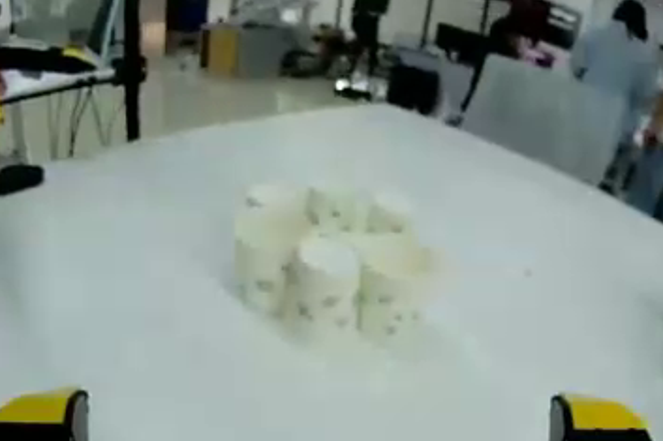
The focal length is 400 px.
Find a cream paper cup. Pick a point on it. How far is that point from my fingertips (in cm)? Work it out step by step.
Where the fingertips would meet: pixel (348, 386), depth ≈ 12.8 cm
Cream paper cup: pixel (325, 269), depth ≈ 31.6 cm
Ahead = object depth - fingertip depth = 31.6 - 12.8 = 18.8 cm
Right of the fingertips ≈ -0.3 cm
Down from the fingertips ≈ -1.9 cm
Total distance = √(ahead² + right² + down²) = √(18.8² + (-0.3)² + (-1.9)²) = 18.9 cm
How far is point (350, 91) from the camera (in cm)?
474.5
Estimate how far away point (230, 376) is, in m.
0.308
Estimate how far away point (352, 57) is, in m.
4.886
